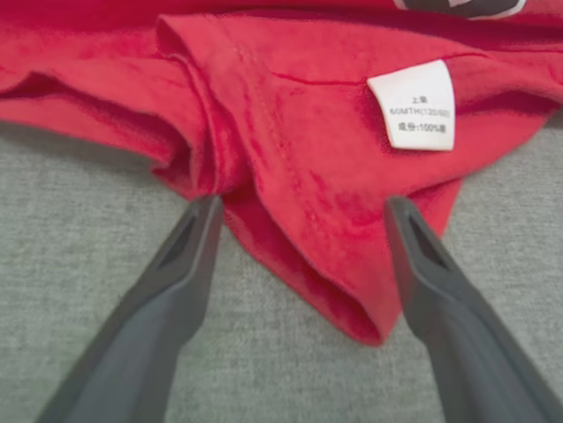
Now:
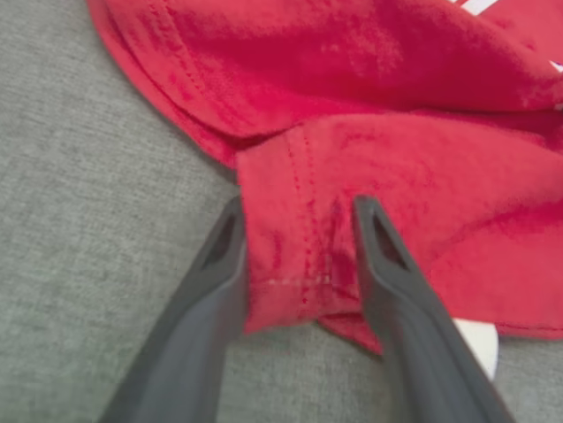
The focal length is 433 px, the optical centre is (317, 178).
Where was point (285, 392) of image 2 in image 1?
[41, 353]
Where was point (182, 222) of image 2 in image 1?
out of view
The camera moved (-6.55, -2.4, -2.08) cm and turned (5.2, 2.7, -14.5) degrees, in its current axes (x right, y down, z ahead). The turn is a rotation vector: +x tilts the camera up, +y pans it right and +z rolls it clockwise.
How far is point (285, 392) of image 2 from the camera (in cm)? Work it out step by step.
In image 1: (41, 353)
Lens distortion: too large to triangulate
Estimated depth ≈ 10.8 cm
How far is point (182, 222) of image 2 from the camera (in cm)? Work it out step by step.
In image 1: out of view, so can't triangulate
Estimated depth ≈ 12.1 cm
